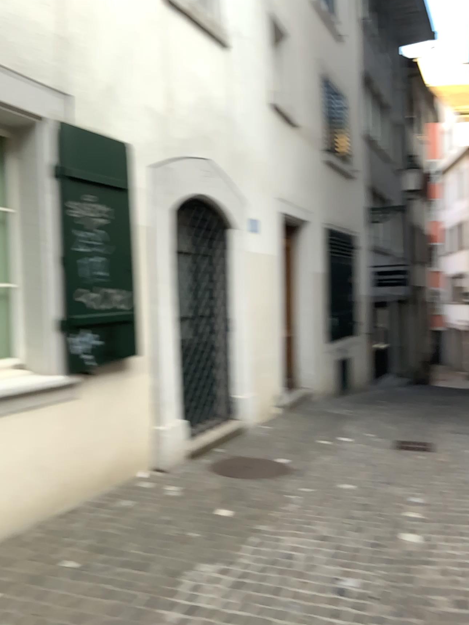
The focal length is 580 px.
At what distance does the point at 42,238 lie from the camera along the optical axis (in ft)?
12.6

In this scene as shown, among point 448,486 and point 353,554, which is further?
point 448,486

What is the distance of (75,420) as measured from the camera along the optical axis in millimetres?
4052

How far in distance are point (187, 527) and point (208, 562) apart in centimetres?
53

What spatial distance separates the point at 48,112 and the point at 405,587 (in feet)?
11.4

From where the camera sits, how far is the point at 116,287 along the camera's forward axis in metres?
4.41

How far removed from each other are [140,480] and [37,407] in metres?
1.20

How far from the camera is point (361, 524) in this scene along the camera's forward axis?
11.9 feet

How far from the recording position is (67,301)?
13.0ft

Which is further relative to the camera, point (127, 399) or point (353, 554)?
point (127, 399)

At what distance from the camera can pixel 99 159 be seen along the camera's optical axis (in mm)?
4167

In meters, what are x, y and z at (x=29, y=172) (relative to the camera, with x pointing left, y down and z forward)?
(1.35, -0.92, 3.83)

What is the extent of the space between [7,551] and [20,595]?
22.4 inches

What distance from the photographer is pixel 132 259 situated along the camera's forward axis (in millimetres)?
4799

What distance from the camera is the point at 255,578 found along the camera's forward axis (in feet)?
9.54

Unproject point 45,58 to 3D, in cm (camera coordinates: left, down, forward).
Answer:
(123, -165, 377)

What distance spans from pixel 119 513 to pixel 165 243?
7.32 ft

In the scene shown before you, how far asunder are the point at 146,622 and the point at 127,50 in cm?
398

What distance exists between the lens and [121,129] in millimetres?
4491

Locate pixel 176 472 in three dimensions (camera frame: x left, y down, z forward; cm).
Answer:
(48, 131, 481)

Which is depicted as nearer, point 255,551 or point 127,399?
point 255,551
